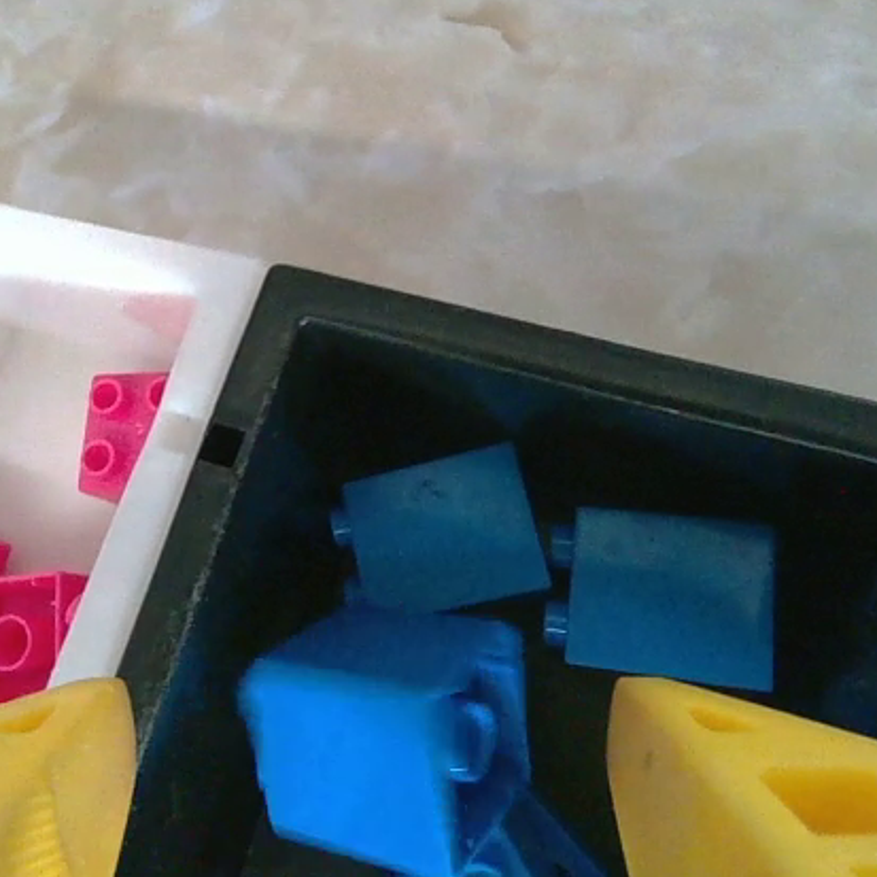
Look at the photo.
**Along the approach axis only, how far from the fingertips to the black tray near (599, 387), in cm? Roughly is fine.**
5 cm

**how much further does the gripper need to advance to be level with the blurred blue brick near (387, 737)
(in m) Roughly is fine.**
0.03 m

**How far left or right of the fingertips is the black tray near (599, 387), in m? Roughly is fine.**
Right: 0.04 m

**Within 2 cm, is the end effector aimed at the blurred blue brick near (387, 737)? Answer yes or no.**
No

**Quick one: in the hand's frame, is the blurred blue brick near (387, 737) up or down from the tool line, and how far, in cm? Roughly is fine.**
Down: 3 cm

